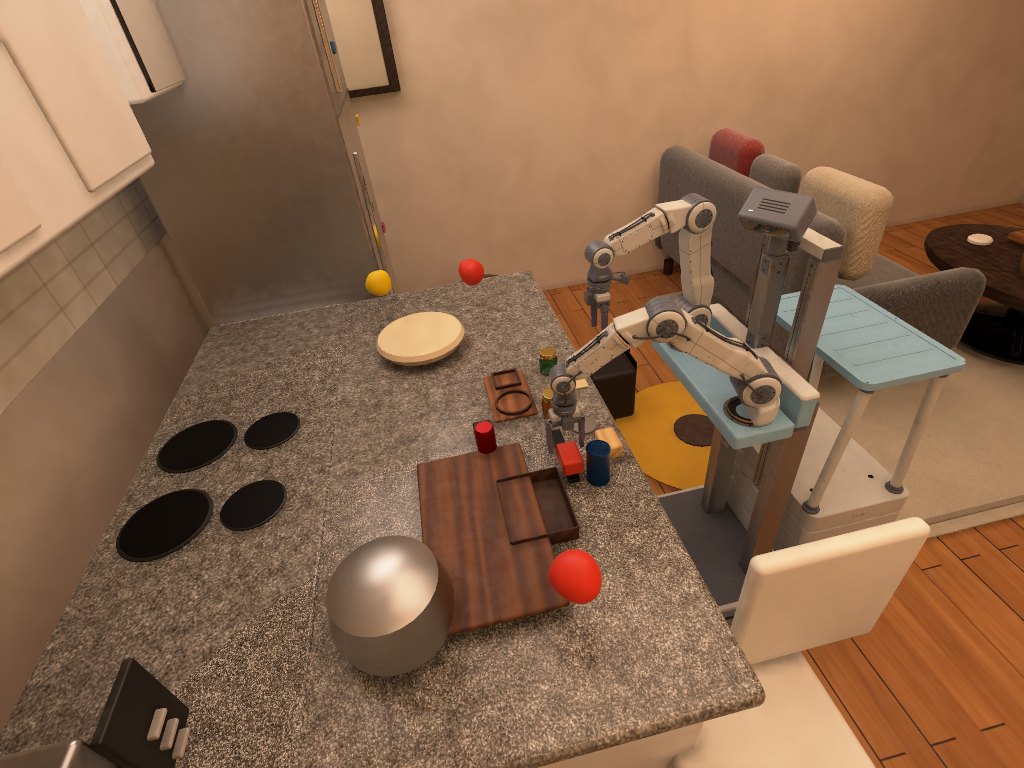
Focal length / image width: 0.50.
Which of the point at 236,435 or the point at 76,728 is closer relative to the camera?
the point at 76,728

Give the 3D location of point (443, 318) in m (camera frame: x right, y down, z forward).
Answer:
(-0.286, -0.273, 2.203)

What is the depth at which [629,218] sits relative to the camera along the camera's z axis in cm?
420.2

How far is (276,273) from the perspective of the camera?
2.497 metres

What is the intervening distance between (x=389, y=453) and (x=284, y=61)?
1.579 meters

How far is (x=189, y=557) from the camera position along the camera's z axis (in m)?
1.439

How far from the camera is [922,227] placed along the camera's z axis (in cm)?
466.4

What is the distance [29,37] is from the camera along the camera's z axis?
3.877 feet

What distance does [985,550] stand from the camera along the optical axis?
7.217ft

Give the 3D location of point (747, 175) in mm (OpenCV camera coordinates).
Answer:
(1520, -1346, 3407)

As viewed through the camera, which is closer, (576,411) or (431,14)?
(576,411)

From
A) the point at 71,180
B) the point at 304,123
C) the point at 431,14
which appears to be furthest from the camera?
the point at 431,14

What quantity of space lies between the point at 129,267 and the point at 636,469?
7.351 feet

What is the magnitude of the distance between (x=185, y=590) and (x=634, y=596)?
113.2cm

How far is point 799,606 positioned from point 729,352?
2.139ft

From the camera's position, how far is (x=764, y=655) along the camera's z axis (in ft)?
4.708

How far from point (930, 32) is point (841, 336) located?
389.5cm

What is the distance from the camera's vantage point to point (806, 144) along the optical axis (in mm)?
4138

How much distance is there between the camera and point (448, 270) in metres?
4.153

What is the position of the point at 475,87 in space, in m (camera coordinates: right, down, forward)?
(-0.239, -1.941, 3.455)

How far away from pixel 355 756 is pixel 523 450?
0.877 m

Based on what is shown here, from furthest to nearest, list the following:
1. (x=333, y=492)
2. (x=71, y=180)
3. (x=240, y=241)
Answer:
(x=240, y=241) > (x=333, y=492) > (x=71, y=180)

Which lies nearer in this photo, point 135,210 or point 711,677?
point 711,677
